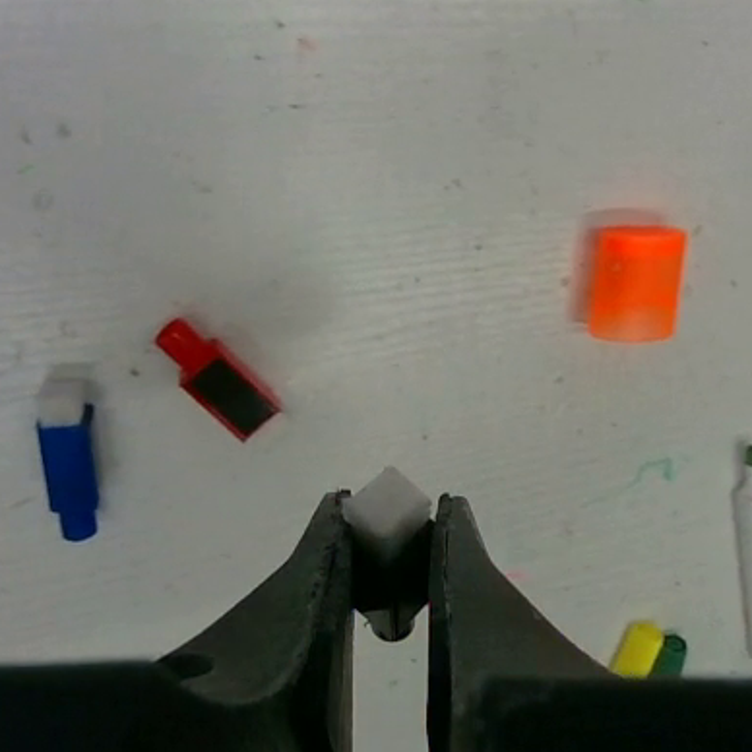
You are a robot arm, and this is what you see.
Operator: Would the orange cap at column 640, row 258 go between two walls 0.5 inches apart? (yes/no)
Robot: no
